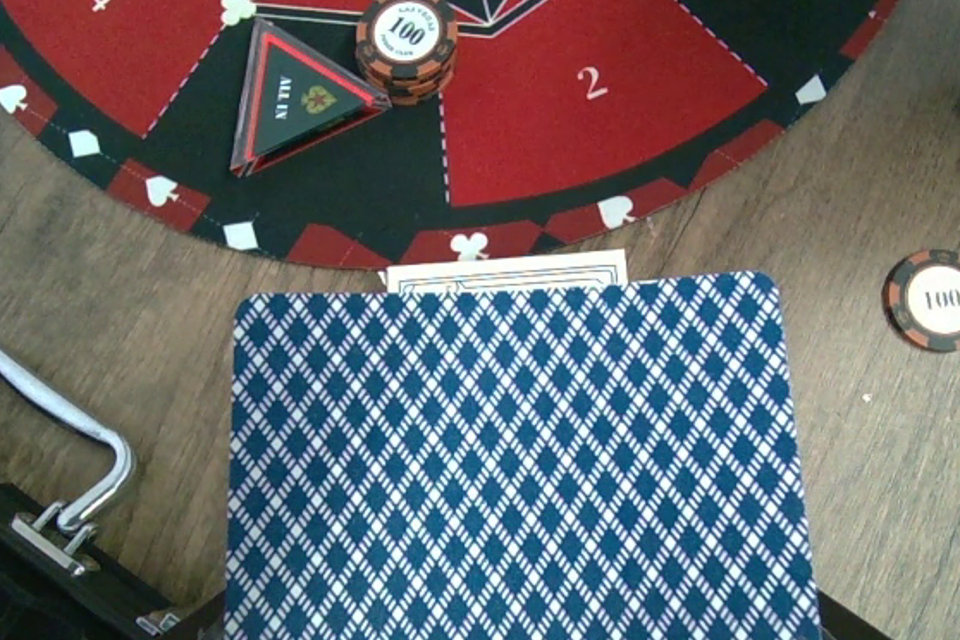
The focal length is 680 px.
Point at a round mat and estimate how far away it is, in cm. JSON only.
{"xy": [647, 98], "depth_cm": 27.4}
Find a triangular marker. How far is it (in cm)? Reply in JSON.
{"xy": [300, 102], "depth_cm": 27.4}
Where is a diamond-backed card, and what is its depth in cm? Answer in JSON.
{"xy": [518, 527], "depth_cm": 7.1}
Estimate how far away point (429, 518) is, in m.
0.07
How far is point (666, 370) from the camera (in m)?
0.07
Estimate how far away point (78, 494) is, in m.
0.26
